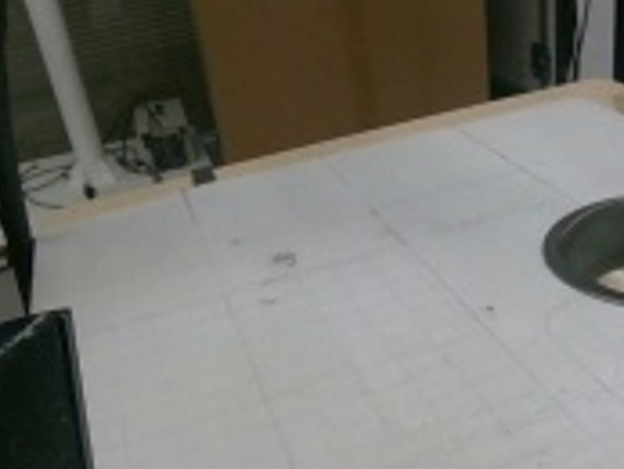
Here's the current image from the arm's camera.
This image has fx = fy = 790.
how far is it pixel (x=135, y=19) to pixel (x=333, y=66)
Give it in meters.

about 0.891 meters

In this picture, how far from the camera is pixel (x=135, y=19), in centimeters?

about 275.6 centimeters

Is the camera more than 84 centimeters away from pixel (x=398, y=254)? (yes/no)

no

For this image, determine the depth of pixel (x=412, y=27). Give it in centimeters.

about 220.9 centimeters

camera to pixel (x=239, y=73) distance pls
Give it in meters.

about 2.161 meters

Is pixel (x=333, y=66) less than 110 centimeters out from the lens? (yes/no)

no

